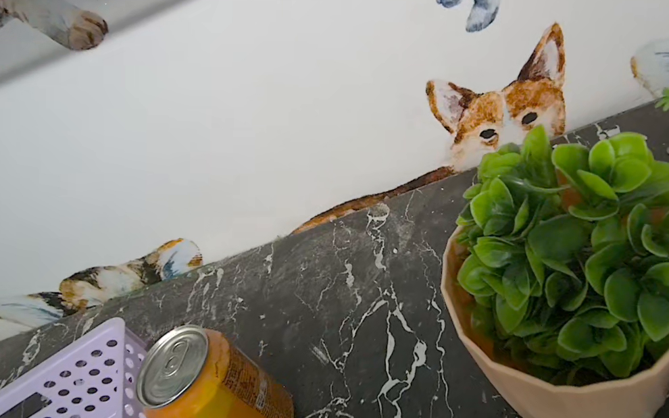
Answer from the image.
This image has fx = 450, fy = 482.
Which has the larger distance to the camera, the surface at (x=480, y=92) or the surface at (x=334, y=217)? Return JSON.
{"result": "surface at (x=334, y=217)"}
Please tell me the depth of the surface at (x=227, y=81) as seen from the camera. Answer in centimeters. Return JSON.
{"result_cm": 46}
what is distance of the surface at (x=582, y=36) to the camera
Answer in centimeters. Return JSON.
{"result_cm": 41}
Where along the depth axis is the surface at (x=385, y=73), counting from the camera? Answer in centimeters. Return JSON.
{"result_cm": 45}
